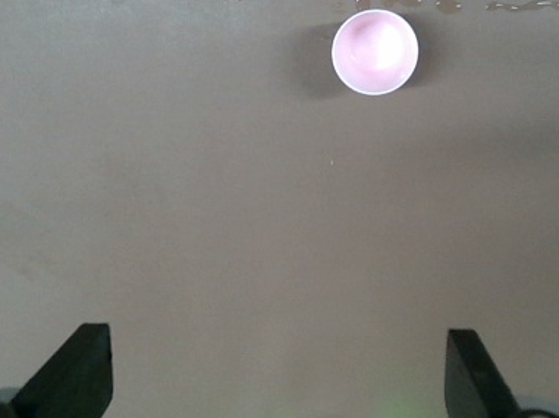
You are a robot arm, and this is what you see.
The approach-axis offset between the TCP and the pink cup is 43 cm.
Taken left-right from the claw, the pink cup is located 7 cm right.
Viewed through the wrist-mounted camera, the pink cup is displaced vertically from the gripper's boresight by 12 cm up.
